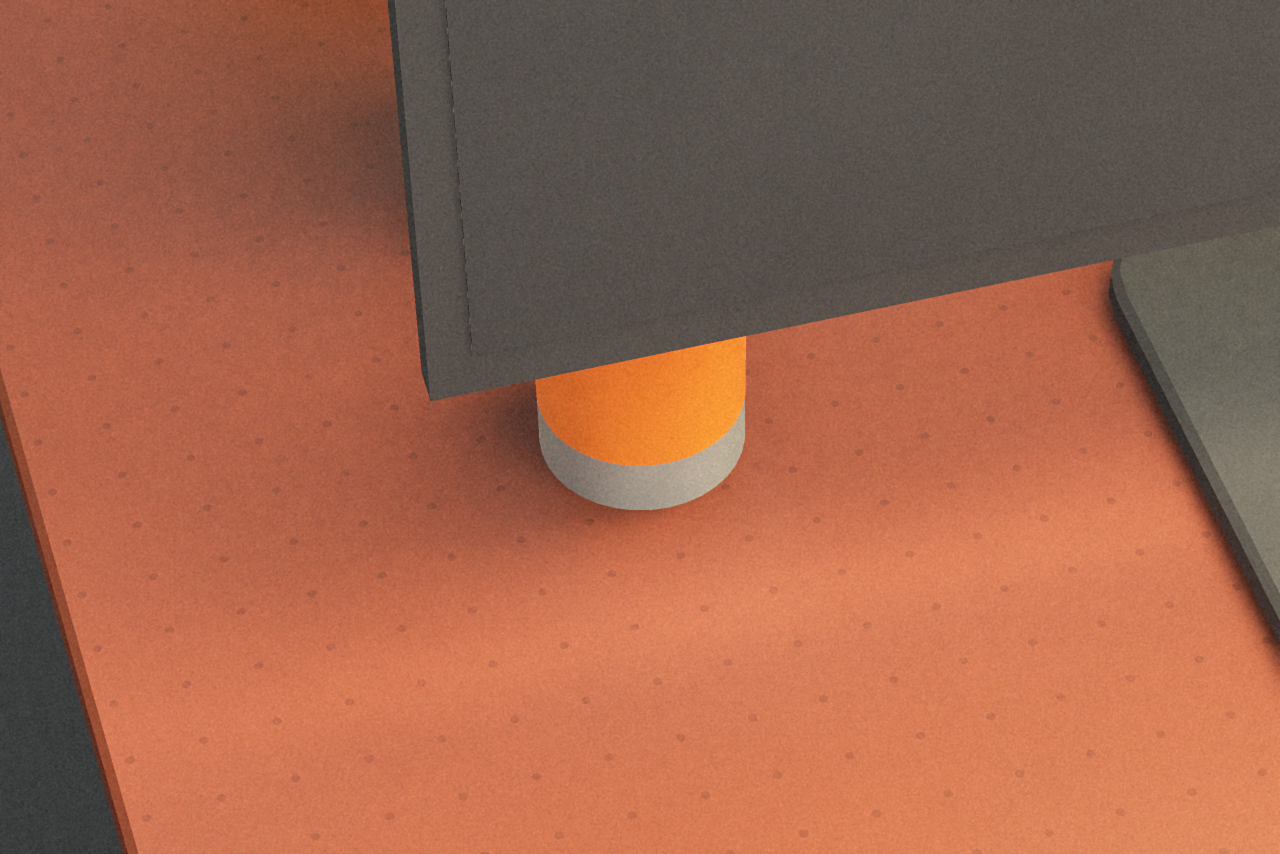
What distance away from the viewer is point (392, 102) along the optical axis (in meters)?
0.90

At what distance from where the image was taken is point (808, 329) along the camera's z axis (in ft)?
2.78

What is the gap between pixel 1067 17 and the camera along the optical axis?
26.75 inches

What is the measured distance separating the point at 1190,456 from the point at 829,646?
0.10 meters

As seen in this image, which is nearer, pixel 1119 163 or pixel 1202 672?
pixel 1119 163

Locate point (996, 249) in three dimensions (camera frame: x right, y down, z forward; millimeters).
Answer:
(71, -36, 721)

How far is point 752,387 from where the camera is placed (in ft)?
2.74

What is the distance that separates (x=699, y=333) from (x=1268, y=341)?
173mm

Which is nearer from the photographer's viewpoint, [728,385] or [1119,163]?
[1119,163]

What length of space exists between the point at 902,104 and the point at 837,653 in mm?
146

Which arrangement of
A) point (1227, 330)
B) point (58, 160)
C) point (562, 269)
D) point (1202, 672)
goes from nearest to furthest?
point (562, 269)
point (1202, 672)
point (1227, 330)
point (58, 160)

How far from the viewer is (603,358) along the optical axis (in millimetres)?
714

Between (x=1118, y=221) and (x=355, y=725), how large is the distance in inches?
7.65

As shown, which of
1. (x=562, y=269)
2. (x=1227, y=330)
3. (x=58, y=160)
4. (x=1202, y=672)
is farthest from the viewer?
(x=58, y=160)

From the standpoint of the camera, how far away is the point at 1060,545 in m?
0.80

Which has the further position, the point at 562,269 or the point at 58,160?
the point at 58,160

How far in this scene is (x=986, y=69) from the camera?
0.68 m

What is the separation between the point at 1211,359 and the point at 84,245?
27.1cm

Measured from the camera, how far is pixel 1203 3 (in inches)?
27.02

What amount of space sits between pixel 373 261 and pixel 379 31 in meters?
0.08

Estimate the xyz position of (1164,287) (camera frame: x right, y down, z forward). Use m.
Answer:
(0.122, -0.033, 0.840)

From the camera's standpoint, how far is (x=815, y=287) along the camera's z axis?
715 mm

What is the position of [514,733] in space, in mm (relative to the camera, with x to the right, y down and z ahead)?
(-27, 65, 767)
